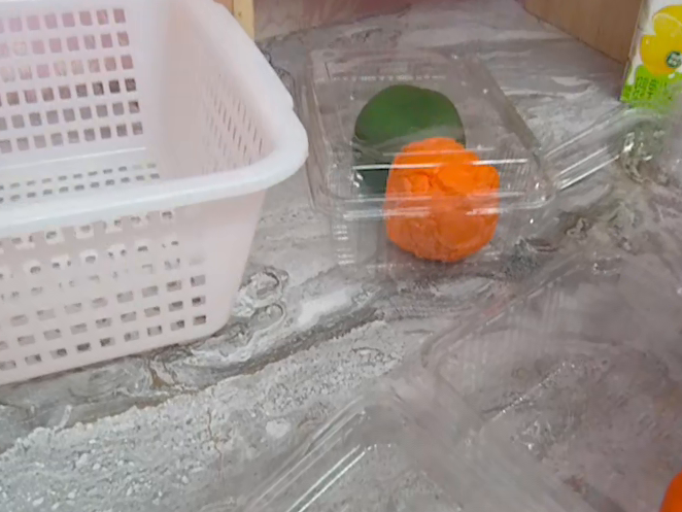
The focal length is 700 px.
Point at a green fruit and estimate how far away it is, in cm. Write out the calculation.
Location: (408, 113)
Opposite edges: (354, 160), (451, 100)
Span in the image = √((451 - 354)² + (160 - 100)²) = 114 px
Real span ≈ 7.1 cm
Distance = focal length × real span / span in the image = 700 × 7.1 / 114 = 43.6 cm
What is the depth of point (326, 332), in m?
0.360
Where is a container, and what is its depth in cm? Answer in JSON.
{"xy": [340, 82], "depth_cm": 61.0}
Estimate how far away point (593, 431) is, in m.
0.314
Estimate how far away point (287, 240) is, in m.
0.423
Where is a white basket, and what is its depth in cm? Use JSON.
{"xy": [100, 113], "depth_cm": 47.1}
